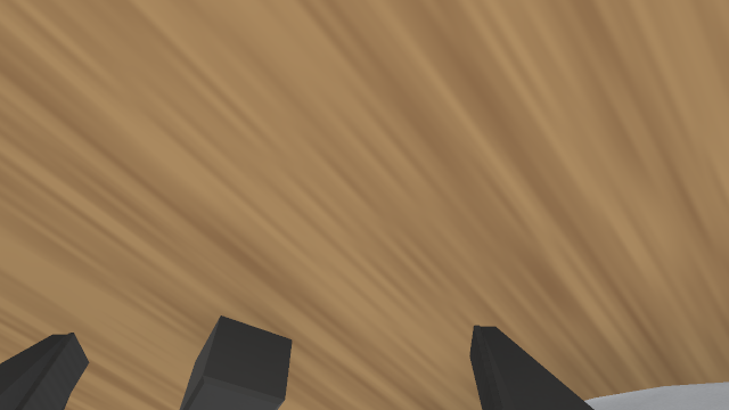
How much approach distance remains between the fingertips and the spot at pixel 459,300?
0.015 metres

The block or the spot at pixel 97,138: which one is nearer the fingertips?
The block

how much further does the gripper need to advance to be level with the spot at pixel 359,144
0.014 metres

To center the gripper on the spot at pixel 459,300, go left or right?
Right

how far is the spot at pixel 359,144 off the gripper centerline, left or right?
Right: 0.022 metres

